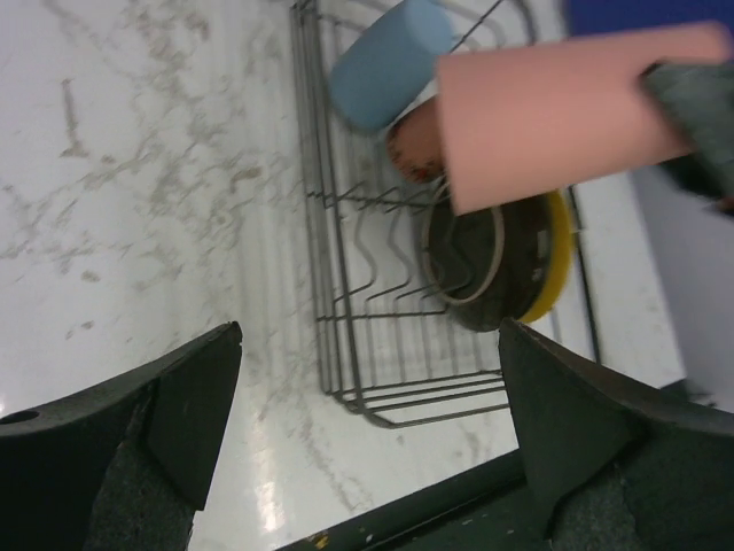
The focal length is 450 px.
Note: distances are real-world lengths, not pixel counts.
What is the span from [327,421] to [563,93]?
0.29 meters

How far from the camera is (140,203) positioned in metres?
0.34

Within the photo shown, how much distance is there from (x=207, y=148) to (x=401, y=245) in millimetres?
200

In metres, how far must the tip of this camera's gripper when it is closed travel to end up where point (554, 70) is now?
0.16

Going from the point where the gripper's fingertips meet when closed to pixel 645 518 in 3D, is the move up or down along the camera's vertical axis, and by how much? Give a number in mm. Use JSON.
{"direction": "down", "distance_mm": 20}

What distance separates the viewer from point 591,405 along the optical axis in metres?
0.09

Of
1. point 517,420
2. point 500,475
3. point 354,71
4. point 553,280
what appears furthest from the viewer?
point 500,475

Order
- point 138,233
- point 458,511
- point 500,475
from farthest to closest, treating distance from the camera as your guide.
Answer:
point 500,475
point 458,511
point 138,233

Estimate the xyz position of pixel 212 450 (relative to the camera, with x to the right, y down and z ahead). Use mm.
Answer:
(-44, 48, 123)

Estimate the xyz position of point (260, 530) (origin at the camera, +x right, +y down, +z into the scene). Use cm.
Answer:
(-8.3, 18.7, 32.8)

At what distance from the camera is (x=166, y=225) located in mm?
342

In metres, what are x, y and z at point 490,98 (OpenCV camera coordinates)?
(0.055, -0.085, 0.213)

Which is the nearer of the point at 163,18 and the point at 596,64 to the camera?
the point at 596,64

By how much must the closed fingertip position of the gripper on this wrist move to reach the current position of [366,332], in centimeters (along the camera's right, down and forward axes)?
(-0.5, 3.1, 25.9)

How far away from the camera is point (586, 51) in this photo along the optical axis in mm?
211

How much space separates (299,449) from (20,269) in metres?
0.23

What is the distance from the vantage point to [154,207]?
341mm

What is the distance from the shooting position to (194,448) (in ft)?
0.37

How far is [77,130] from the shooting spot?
0.33 m

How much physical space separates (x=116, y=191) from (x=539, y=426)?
33.3 cm

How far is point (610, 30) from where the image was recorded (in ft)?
2.19

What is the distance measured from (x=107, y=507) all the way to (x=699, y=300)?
0.85 meters

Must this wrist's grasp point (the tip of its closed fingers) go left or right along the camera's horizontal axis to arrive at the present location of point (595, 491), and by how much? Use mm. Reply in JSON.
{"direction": "right", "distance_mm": 44}

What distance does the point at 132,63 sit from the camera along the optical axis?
0.36m

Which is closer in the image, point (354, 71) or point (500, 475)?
point (354, 71)

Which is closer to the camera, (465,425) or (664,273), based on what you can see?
(465,425)

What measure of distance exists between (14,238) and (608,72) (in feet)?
1.19
